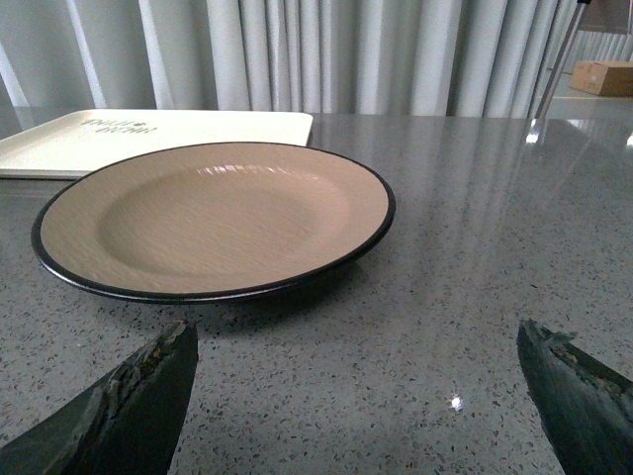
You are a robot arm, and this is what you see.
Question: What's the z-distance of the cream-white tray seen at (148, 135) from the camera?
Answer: Approximately 551 millimetres.

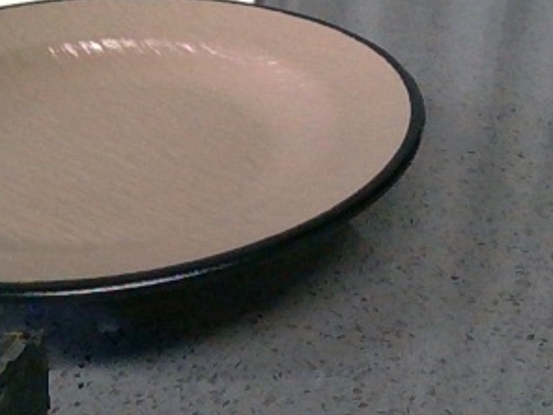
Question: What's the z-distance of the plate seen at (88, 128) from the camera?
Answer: Approximately 301 millimetres.

